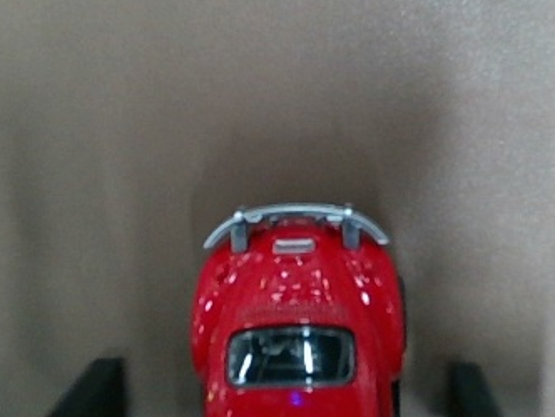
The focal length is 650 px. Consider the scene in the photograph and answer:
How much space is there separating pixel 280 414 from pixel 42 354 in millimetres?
73

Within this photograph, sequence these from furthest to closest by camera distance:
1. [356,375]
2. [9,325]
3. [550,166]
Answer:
[9,325]
[550,166]
[356,375]

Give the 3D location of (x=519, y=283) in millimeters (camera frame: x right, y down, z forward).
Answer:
(58, 18, 151)

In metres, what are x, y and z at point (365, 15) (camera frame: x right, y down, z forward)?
(0.020, -0.043, 0.141)

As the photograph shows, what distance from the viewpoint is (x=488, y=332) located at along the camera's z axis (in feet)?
0.508

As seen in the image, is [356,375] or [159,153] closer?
[356,375]

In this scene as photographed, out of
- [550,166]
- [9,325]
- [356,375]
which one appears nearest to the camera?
[356,375]

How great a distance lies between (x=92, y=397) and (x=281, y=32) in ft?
0.287

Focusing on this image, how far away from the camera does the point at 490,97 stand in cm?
14.3

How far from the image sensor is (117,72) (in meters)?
0.150

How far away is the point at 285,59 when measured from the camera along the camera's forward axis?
0.145 m

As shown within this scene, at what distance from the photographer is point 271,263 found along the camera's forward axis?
136mm

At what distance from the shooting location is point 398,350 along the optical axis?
13.7cm

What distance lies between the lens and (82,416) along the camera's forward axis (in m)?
0.136

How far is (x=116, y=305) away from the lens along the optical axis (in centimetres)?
16.2

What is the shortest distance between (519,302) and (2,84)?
13.1 cm

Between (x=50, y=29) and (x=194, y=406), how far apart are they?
0.315 feet

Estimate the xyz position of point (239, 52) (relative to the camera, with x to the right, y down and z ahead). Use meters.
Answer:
(-0.008, -0.035, 0.146)

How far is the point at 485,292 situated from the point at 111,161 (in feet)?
0.307

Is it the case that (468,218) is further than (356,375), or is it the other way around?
(468,218)

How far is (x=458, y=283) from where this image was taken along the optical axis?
0.153m

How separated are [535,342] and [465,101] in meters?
0.061
